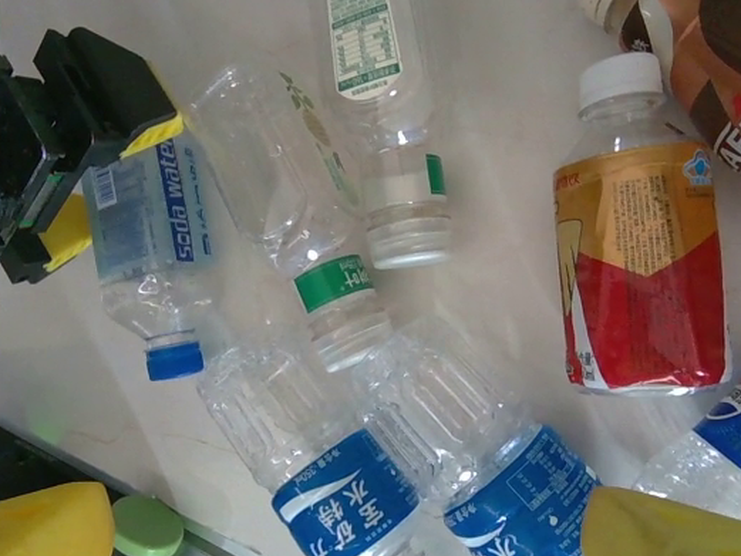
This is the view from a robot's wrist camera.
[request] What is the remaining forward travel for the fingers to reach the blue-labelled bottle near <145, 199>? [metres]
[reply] 0.226 metres.
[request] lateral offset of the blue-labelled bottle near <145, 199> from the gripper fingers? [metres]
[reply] 0.108 metres to the left.
